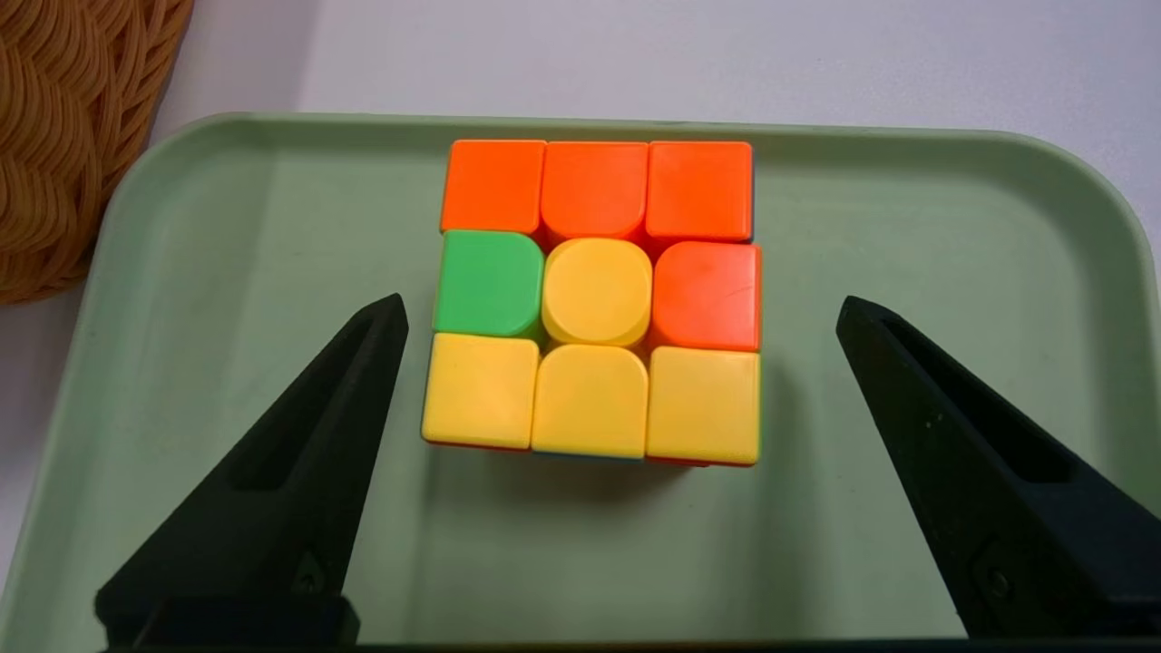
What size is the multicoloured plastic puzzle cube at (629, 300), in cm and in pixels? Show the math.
Actual size ≈ 5.4 cm
Edges: (437, 294), (760, 305)
Apparent size = √((760 − 437)² + (305 − 294)²) = 323 px
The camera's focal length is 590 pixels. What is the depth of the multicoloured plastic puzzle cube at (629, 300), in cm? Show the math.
Depth = focal length × actual size ÷ apparent size = 590 × 5.4 ÷ 323 = 9.9 cm
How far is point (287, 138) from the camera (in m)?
0.170
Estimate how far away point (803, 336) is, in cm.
15.0
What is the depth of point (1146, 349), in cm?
13.5
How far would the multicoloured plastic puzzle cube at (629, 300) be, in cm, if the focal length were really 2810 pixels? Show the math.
Depth = focal length × actual size ÷ apparent size = 2810 × 5.4 ÷ 323 = 47.0 cm
